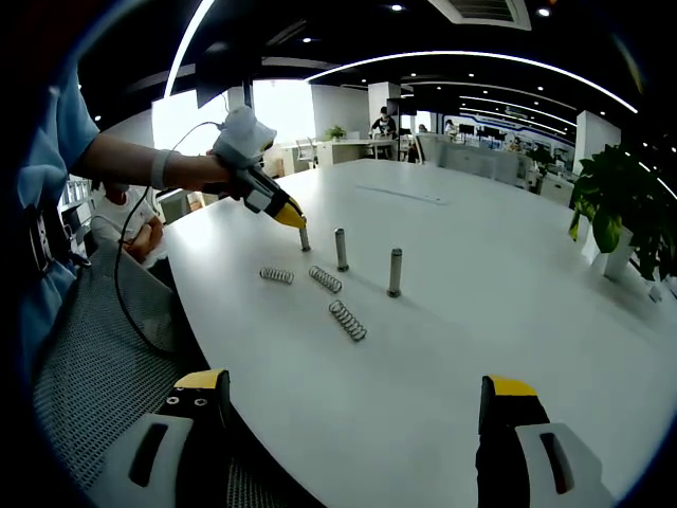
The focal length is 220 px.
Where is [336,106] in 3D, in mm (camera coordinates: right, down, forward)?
(-276, -3814, 4218)

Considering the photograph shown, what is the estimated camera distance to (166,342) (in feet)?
0.63

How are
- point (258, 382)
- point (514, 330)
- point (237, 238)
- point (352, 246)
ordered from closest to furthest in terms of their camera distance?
1. point (258, 382)
2. point (514, 330)
3. point (352, 246)
4. point (237, 238)

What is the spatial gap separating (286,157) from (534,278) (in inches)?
182.35

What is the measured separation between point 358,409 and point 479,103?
19.940ft

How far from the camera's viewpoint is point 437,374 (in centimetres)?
17.2

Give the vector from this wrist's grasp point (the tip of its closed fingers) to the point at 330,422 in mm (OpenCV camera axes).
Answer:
(-18, 56, 19)

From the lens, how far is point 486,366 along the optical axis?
0.17 m

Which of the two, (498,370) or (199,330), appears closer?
(498,370)

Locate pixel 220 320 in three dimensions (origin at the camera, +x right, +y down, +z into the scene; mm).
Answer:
(-157, 61, 238)

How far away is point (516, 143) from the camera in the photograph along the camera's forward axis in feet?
10.88

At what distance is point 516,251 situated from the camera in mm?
326

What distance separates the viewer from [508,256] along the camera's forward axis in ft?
1.03

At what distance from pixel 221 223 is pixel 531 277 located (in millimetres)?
678

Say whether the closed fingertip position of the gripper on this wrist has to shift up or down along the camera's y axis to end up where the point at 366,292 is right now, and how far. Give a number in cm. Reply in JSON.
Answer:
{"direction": "up", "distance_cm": 3.4}

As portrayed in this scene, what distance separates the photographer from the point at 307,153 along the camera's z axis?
3.83 m

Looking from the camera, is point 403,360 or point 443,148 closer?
point 403,360

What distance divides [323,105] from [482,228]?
5181 mm

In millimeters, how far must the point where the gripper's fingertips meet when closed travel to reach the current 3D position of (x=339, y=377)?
64

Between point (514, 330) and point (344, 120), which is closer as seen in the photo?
point (514, 330)

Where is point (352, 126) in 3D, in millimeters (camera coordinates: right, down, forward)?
(98, -3483, 4650)

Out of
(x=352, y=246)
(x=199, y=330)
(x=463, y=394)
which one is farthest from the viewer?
(x=352, y=246)

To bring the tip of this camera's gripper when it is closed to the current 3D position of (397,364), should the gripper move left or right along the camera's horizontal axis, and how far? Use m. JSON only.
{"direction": "right", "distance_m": 0.039}

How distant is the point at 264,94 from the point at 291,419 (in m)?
4.97

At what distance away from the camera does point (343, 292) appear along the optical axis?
0.892 ft

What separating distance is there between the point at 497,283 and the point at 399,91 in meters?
5.35

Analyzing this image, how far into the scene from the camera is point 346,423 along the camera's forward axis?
14.3cm
